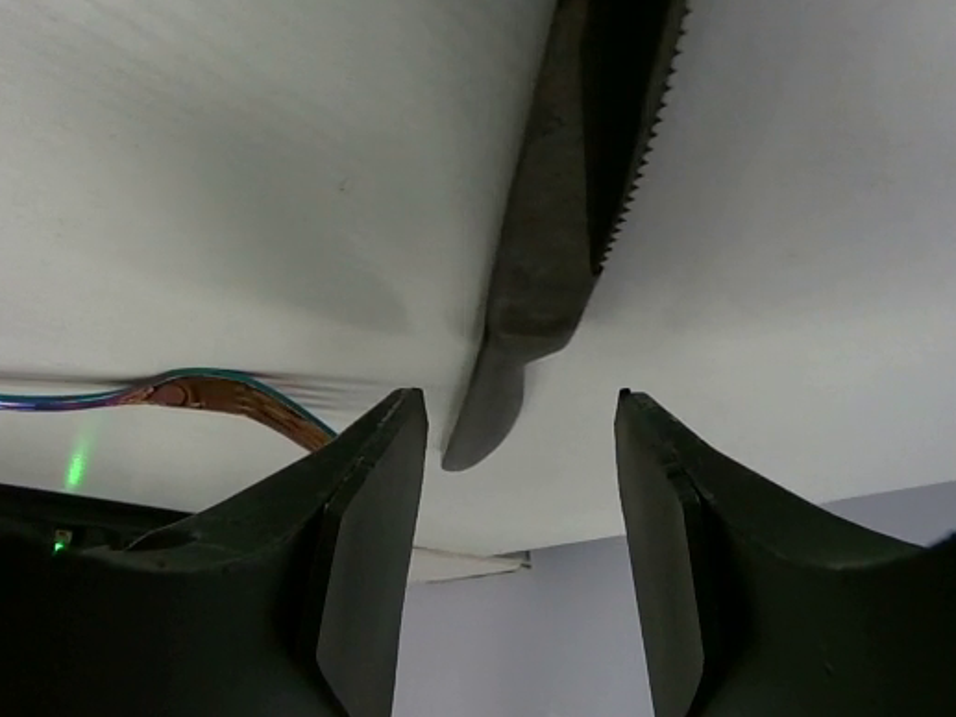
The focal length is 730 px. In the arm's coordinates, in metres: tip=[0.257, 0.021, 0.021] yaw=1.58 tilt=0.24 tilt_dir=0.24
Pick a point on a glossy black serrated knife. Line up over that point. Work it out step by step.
Glossy black serrated knife: pixel (616, 30)
Where the gripper would land: (514, 348)
Gap right in the image ≈ 0.014 m
Gap up in the image ≈ 0.082 m
Image right, in the arm's axes = (cos(yaw), sin(yaw)) = (cos(1.58), sin(1.58)) = (-0.009, 1.000)
Image up, in the arm's axes = (-sin(yaw), cos(yaw)) = (-1.000, -0.009)
Move = gap right × image right + gap up × image up = 0.014 × (-0.009, 1.000) + 0.082 × (-1.000, -0.009) = (-0.082, 0.013) m
New position = tip + move = (0.257, 0.021) + (-0.082, 0.013) = (0.175, 0.034) m
Distance to move = √((-0.082)² + 0.013²) = 0.083 m
Lined up to begin with (within 0.02 m)? 0.083 ≥ 0.02, so no
